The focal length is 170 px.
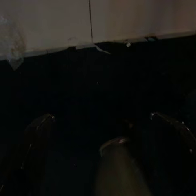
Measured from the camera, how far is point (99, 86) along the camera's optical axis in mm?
587

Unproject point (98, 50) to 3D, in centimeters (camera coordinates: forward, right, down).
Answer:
(60.9, 0.0, -17.4)

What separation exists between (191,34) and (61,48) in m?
0.471

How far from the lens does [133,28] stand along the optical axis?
611 millimetres

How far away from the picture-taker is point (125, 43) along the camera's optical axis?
608 mm

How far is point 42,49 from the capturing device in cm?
60.5

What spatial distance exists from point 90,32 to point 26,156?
60.8 cm

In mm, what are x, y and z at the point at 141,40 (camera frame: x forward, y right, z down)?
(606, 156, -205)

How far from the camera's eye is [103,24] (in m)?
0.617

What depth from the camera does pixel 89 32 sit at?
2.018ft

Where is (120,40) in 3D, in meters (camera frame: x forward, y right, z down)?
(0.609, 0.082, -0.210)

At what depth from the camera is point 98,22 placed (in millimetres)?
617

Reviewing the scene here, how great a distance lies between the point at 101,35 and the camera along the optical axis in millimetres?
614

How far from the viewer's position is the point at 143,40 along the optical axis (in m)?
0.606
